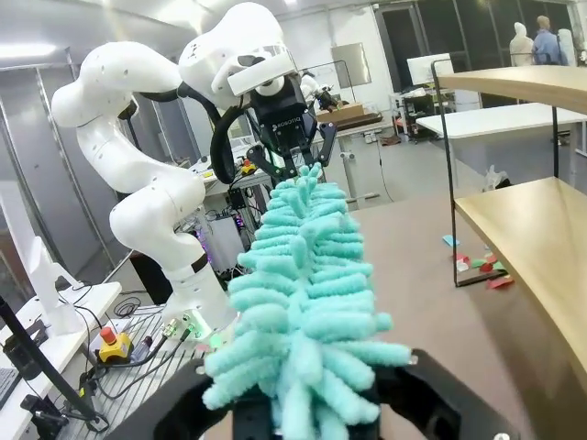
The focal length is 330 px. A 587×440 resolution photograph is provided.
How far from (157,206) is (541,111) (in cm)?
200.3

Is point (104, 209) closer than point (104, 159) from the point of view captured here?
No

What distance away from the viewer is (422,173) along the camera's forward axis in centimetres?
345.4

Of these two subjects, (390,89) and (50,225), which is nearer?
(50,225)

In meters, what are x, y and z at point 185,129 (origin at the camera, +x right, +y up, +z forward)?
(-1.975, 1.809, 5.658)

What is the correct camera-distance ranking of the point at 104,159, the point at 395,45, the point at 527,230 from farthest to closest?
the point at 395,45 > the point at 104,159 > the point at 527,230

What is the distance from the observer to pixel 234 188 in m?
2.123

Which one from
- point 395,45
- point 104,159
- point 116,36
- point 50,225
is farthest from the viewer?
point 395,45

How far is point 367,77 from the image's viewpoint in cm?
506.5

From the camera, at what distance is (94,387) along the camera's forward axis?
0.679 meters

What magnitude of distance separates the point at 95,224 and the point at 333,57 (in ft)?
13.886

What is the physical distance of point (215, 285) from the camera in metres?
0.799

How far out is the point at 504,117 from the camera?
1.472 metres

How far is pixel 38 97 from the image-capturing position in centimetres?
244.0

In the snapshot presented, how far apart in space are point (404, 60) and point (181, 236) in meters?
5.830

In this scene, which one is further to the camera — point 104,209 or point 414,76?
point 414,76

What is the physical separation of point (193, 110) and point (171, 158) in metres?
1.139

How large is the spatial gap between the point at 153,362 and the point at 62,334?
0.311m

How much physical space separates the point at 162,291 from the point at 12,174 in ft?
6.034

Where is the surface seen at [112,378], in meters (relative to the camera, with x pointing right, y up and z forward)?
(-0.471, -0.390, 0.708)

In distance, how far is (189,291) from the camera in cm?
74.9

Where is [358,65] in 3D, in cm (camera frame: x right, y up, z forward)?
(106.6, 268.7, 493.0)

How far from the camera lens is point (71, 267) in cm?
284.3
